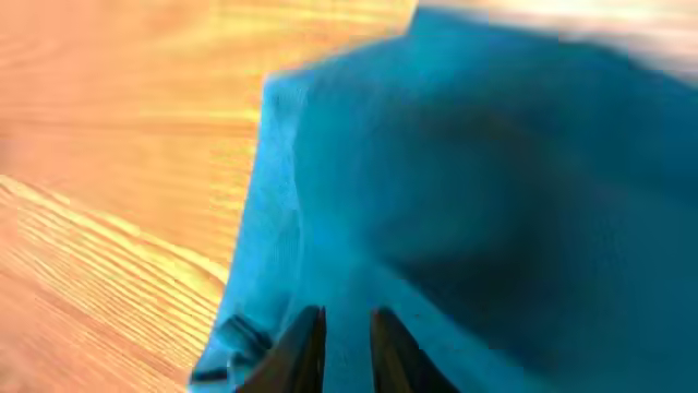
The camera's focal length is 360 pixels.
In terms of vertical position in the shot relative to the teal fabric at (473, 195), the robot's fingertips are further down.
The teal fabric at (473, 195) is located 6.6 centimeters from the end effector's fingertips.
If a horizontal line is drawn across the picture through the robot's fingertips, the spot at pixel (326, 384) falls below it.
